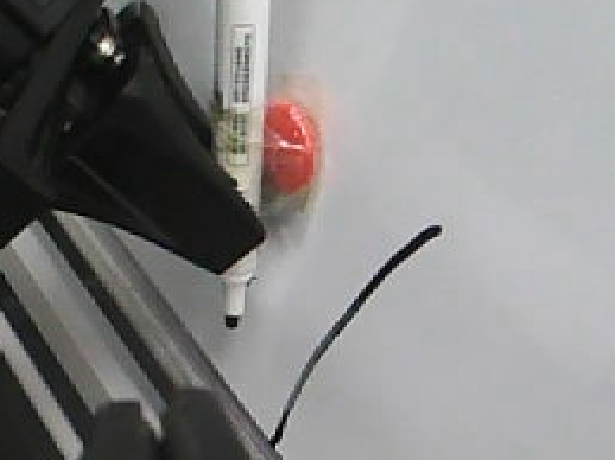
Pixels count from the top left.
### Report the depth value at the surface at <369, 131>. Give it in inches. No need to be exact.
13 inches

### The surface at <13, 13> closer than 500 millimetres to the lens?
Yep

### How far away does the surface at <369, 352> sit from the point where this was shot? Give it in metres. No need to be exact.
0.34 metres

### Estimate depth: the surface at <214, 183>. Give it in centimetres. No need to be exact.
33 centimetres

